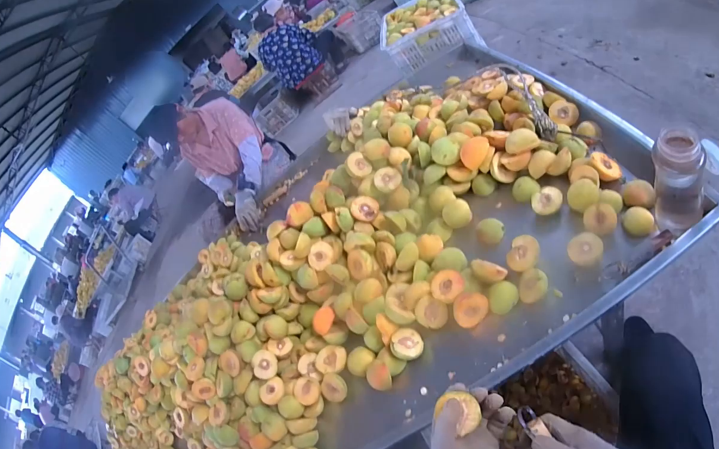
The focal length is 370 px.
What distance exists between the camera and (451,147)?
79.1 cm

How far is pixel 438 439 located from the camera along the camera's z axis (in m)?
0.38

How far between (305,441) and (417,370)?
0.946 feet

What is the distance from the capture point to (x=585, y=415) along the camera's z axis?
1.983 ft

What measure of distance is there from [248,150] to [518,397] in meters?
1.41

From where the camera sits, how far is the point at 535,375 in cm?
78.0

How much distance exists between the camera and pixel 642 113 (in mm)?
1115

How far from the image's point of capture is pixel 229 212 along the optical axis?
1.77 m

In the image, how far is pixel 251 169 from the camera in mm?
1548

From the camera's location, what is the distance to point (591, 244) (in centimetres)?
52.6

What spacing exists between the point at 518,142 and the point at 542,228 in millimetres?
195

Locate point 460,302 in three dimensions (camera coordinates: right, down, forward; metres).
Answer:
(0.173, 0.133, 0.602)

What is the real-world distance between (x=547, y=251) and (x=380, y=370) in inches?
15.23

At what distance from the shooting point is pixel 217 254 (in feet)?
4.46

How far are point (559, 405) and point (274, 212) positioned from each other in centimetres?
124.6

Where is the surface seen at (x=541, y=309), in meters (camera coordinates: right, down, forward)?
(0.307, 0.142, 0.558)

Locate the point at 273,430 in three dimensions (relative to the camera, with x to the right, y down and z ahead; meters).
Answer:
(-0.213, 0.432, 0.703)
